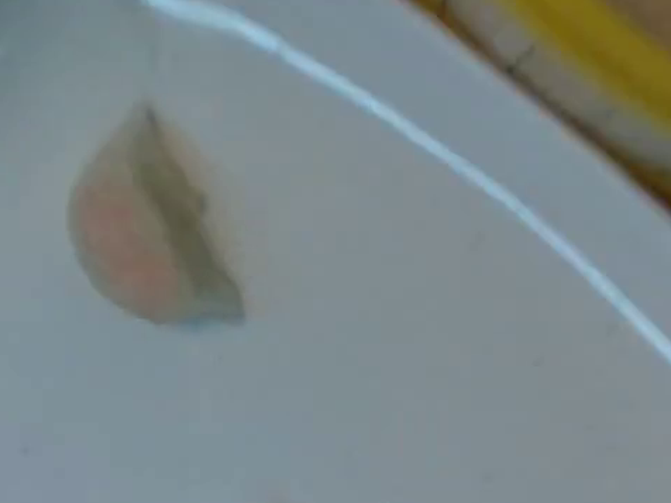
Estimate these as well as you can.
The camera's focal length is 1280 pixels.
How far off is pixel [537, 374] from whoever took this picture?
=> About 0.277 meters.
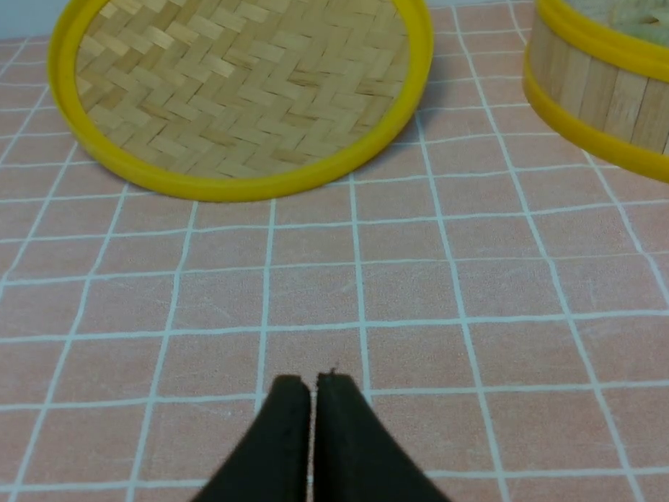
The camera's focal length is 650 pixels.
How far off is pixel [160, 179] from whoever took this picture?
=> About 0.395 meters.
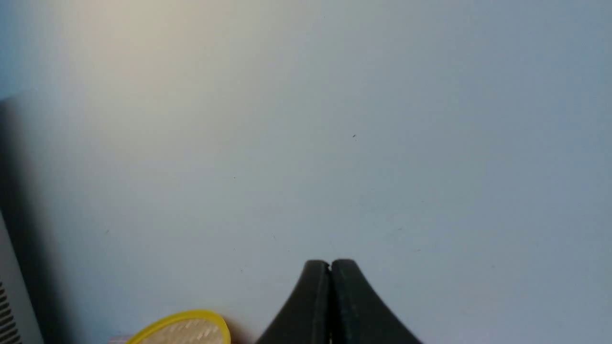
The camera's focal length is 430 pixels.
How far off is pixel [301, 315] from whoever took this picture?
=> About 0.085 meters.
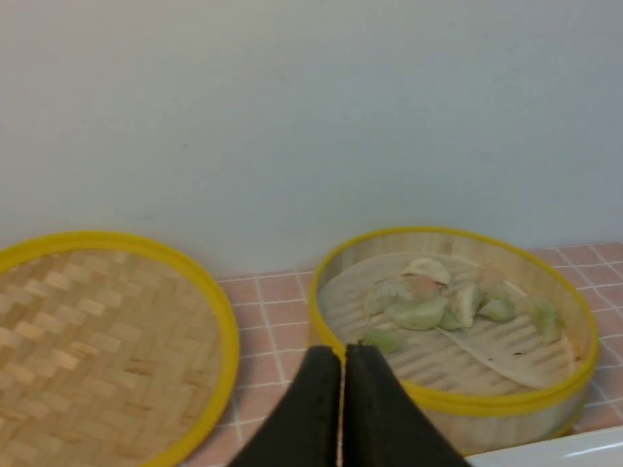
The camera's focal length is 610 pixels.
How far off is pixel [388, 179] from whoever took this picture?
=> About 0.669 meters.
